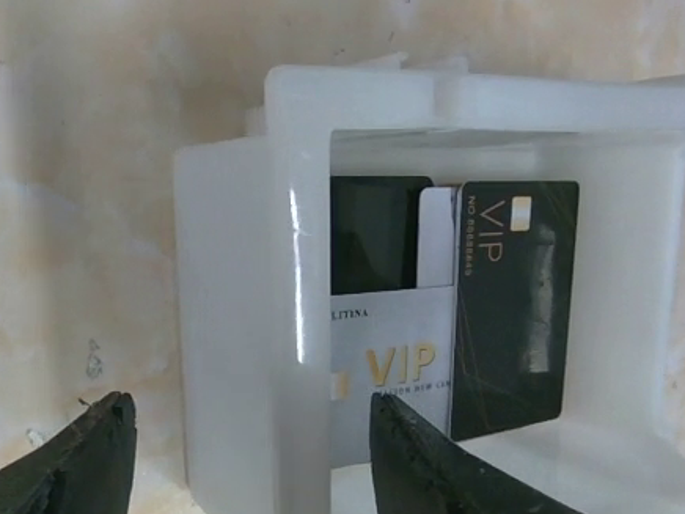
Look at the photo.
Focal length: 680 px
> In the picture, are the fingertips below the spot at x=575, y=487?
no
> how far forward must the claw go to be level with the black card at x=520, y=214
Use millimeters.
90 mm
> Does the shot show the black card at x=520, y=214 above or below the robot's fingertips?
above
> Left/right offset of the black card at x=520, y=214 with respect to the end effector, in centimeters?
right 8.9 cm
